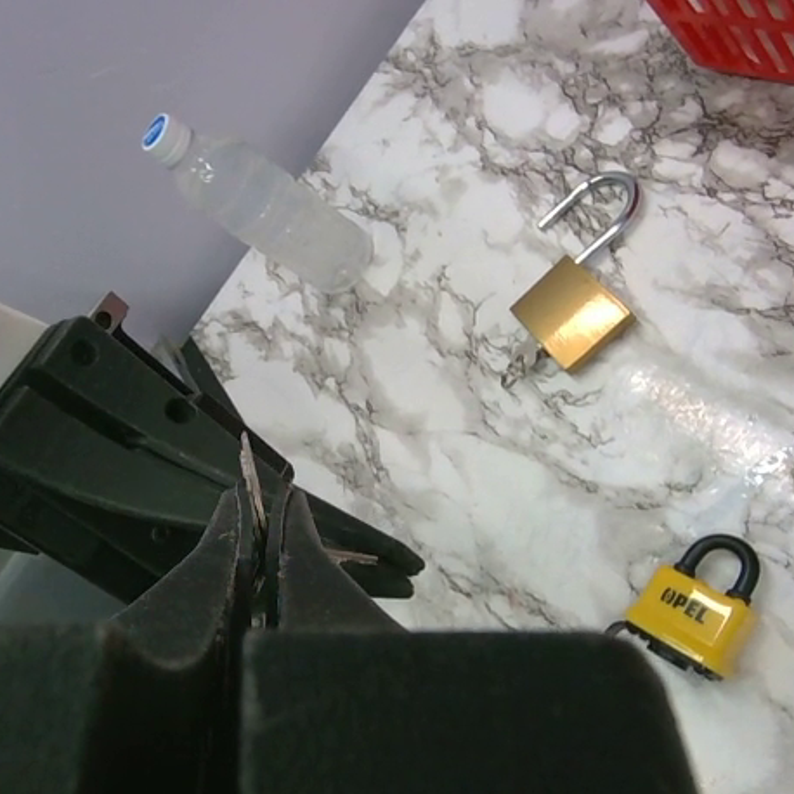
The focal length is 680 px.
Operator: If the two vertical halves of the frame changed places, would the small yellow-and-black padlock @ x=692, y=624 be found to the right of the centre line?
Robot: no
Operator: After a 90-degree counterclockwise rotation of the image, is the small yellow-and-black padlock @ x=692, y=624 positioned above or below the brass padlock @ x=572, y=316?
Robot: above
